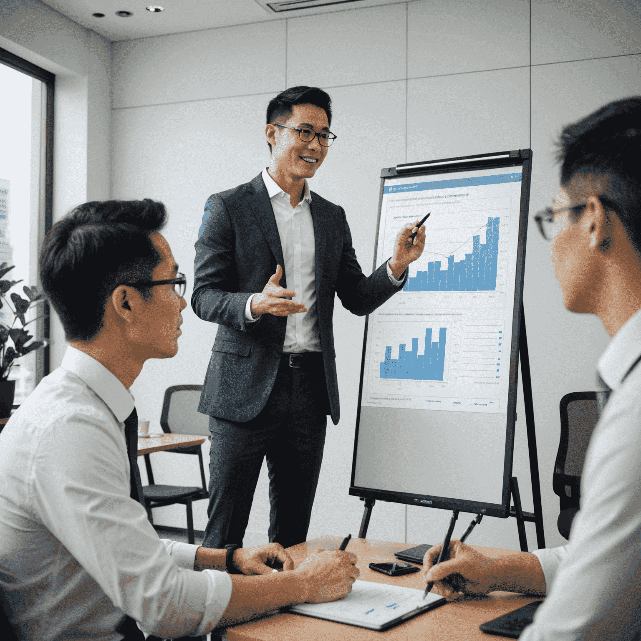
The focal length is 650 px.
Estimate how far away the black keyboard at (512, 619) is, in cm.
105.4
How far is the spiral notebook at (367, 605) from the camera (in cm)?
112.2
